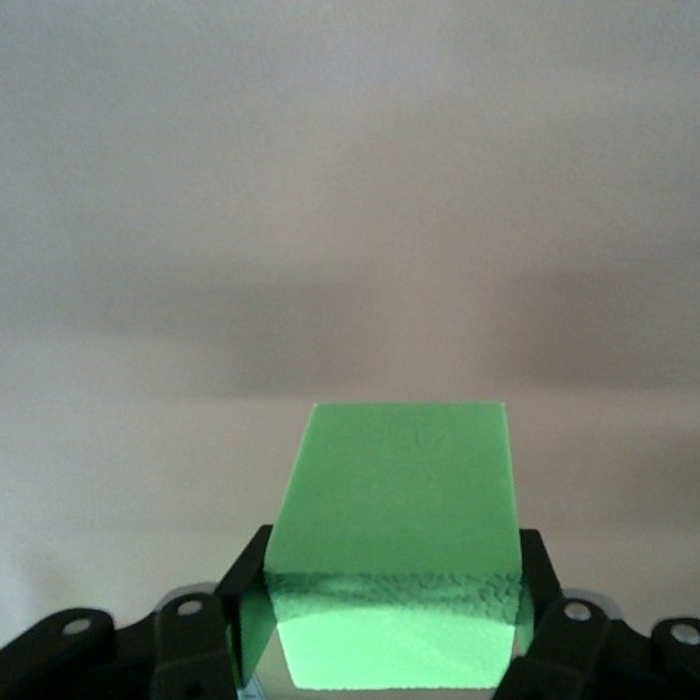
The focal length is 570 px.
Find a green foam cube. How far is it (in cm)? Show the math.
Location: (397, 560)
Edges: (267, 546), (519, 546)
Apparent span = 519 - 267 = 252 px
True span ≈ 6.0 cm
Depth = focal length * true span / apparent span = 570 * 6.0 / 252 = 13.6 cm
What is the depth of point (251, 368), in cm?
32.1
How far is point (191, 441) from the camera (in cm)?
35.6
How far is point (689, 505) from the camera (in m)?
0.383
